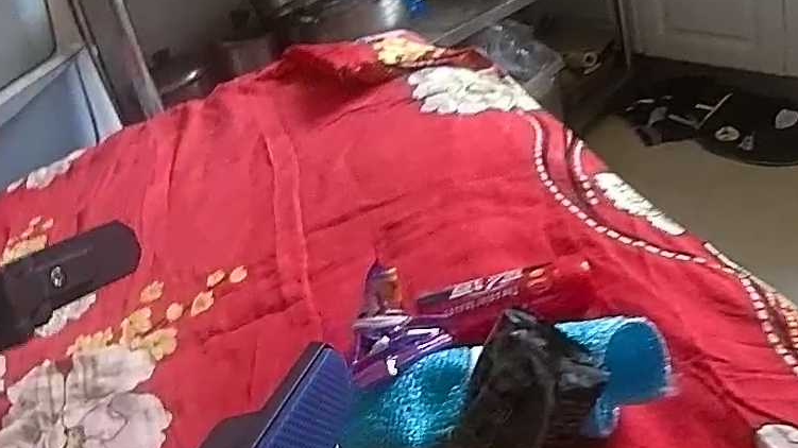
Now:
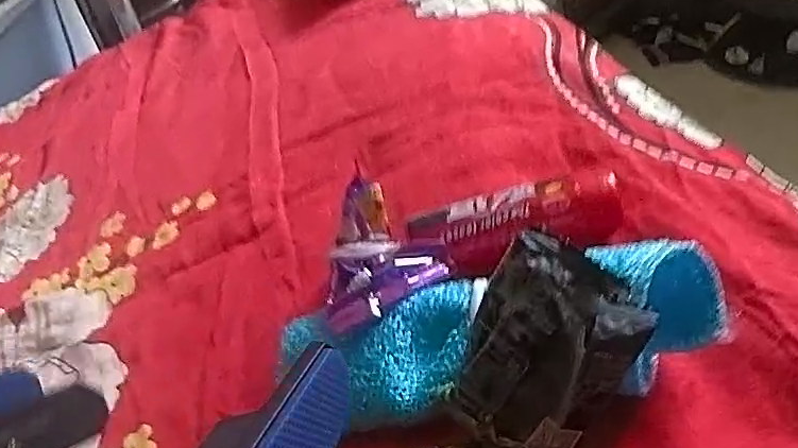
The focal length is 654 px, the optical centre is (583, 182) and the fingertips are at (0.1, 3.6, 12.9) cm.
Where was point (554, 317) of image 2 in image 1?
[530, 374]
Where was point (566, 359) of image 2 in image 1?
[540, 406]
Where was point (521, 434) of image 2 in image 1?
out of view
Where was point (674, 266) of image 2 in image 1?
[629, 336]
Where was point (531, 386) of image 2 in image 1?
[514, 427]
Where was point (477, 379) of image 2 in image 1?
[473, 423]
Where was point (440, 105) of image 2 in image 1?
[444, 197]
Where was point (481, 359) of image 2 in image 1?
[476, 407]
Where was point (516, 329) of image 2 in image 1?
[502, 384]
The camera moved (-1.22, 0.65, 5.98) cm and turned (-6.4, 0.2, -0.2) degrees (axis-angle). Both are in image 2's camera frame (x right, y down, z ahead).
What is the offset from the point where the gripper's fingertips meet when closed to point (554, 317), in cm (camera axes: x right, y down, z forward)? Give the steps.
Same point in image 1: (530, 374)
Lens distortion: too large to triangulate
Depth ≈ 18.2 cm
Right of the camera = (x - centre x) · depth / focal length = (554 - 583) · 18.2 / 654 = -0.8 cm
Down from the camera = (y - centre y) · depth / focal length = (317 - 182) · 18.2 / 654 = 3.8 cm
From the fingertips = (right, down, depth) - fingertips = (-0.8, 3.8, 18.2) - (0.1, 3.6, 12.9) = (-0.9, 0.2, 5.3) cm
Between the fingers? no
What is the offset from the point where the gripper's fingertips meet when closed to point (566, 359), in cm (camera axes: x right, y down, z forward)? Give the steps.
Same point in image 1: (540, 406)
Lens distortion: too large to triangulate
Depth ≈ 17.8 cm
Right of the camera ≈ -0.5 cm
Down from the camera ≈ 5.0 cm
From the fingertips = (right, down, depth) - fingertips = (-0.5, 5.0, 17.8) - (0.1, 3.6, 12.9) = (-0.6, 1.4, 4.9) cm
Between the fingers? no
